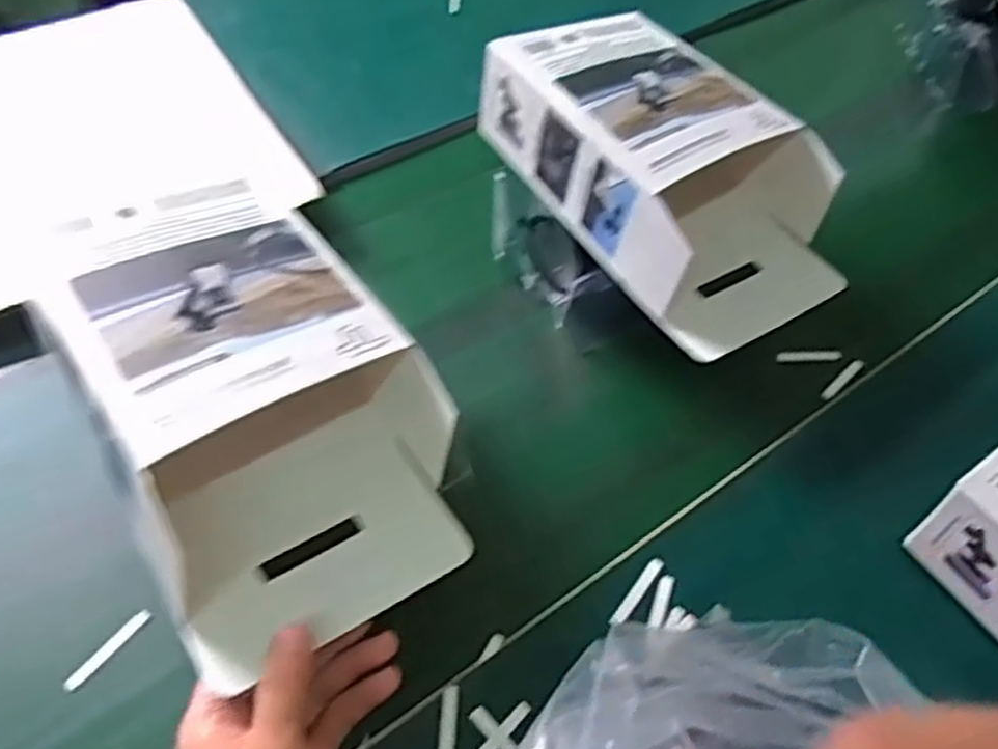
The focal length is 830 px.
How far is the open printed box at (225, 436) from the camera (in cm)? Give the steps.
Endpoints: (169, 194), (365, 623)
Physical span ≈ 23.8 cm
Apparent span = √((365 - 169)² + (623 - 194)²) = 472 px
Depth = focal length × physical span / apparent span = 830 × 23.8 / 472 = 41.9 cm
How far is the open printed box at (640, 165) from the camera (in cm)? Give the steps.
Endpoints: (534, 30), (803, 315)
Physical span ≈ 26.6 cm
Apparent span = √((803 - 534)² + (315 - 30)²) = 392 px
Depth = focal length × physical span / apparent span = 830 × 26.6 / 392 = 56.3 cm
